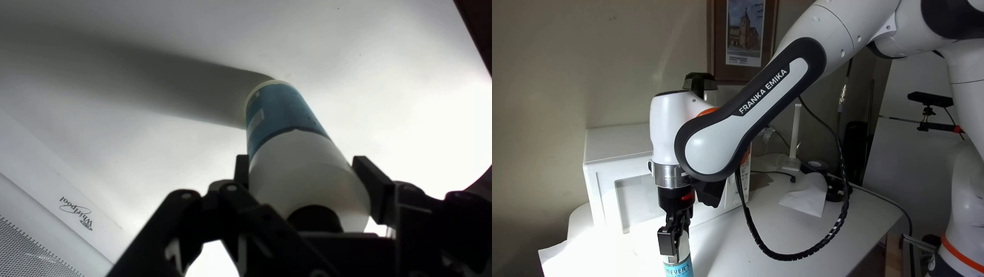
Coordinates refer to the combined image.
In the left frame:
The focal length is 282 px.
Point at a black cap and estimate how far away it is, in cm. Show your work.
Location: (315, 218)
Endpoints: (288, 217), (338, 219)
Apparent size = sqrt((338 - 288)**2 + (219 - 217)**2) = 50 px
True size ~ 2.2 cm
Depth = focal length * true size / apparent size = 282 * 2.2 / 50 = 12.4 cm
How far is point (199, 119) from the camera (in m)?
0.297
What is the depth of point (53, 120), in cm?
28.8
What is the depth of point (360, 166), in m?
0.150
